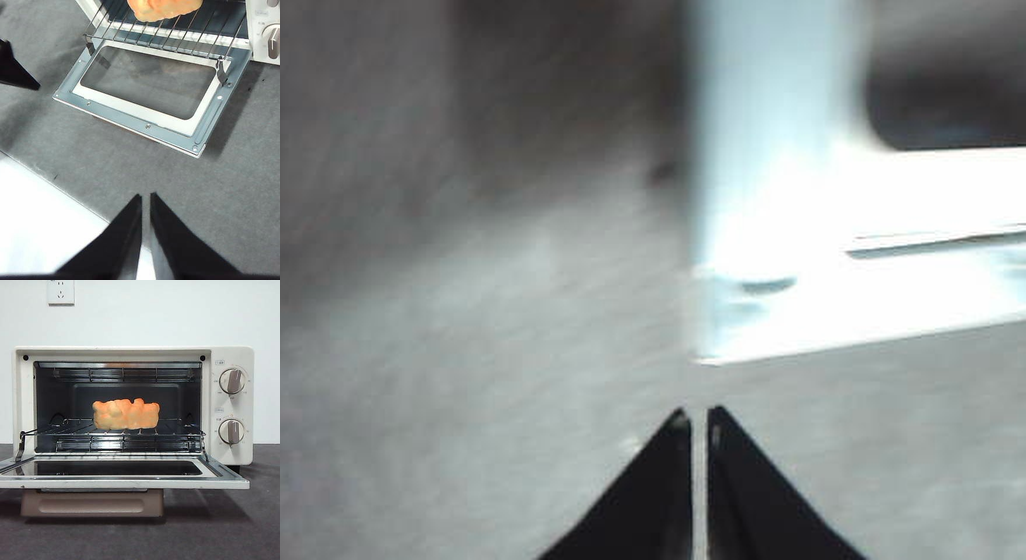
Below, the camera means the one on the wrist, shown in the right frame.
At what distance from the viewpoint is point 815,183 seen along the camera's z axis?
151 millimetres

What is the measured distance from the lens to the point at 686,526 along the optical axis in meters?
0.105

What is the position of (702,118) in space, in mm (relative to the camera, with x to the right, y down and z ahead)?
(9, -30, 144)

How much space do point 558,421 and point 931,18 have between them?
140 millimetres

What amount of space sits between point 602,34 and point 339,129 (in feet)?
0.187

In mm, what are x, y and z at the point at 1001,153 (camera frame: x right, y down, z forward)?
(78, -28, 170)

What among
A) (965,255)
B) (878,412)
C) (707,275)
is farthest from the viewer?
(878,412)

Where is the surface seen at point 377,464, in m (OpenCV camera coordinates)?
(-0.062, 0.041, 0.182)

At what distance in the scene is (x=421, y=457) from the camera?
185 mm

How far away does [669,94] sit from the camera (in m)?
0.178

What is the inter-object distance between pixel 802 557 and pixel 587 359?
118mm

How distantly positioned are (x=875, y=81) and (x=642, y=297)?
82mm

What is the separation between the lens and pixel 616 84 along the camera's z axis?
0.567 feet

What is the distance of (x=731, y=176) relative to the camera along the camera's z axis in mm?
144

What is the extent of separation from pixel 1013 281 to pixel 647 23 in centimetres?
10.3

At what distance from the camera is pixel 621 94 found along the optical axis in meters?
0.174

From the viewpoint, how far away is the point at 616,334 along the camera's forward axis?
193 millimetres

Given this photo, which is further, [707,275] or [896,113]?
[896,113]

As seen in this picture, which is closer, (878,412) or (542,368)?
(542,368)

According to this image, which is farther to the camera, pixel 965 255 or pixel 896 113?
pixel 896 113

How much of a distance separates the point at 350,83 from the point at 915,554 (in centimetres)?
22.3

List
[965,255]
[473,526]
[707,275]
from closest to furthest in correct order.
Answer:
1. [707,275]
2. [965,255]
3. [473,526]

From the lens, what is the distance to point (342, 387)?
17.3 centimetres
